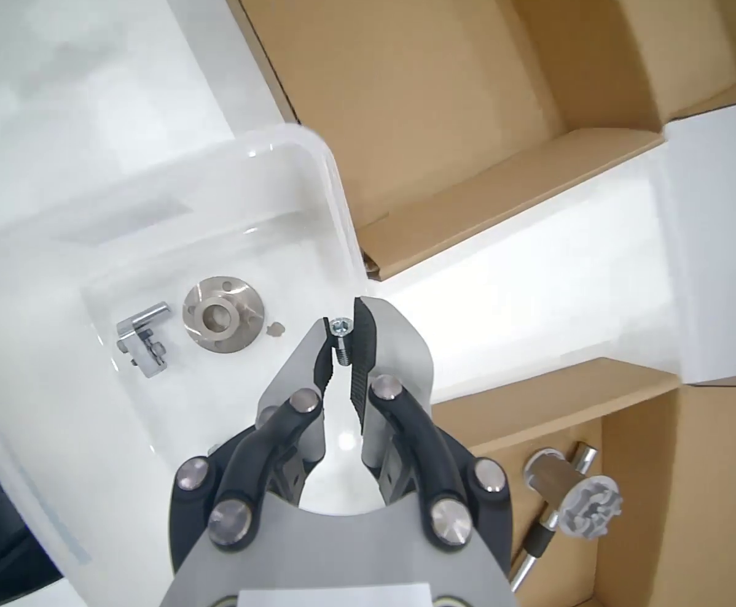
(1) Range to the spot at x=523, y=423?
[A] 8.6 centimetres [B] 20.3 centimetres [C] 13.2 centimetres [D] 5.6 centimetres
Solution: B
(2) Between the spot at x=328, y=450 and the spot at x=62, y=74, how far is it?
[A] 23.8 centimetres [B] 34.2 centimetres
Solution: B
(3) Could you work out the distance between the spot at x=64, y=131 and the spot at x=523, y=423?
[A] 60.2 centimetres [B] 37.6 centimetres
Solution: B
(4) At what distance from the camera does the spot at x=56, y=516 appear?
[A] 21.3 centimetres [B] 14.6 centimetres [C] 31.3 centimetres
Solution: A
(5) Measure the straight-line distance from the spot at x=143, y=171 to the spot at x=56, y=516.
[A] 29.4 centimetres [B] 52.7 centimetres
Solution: A
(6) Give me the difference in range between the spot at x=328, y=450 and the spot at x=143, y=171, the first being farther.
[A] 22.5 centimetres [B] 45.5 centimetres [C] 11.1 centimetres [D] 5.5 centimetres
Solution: D
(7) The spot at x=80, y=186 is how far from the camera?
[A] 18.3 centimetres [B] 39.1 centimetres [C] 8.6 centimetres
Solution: A
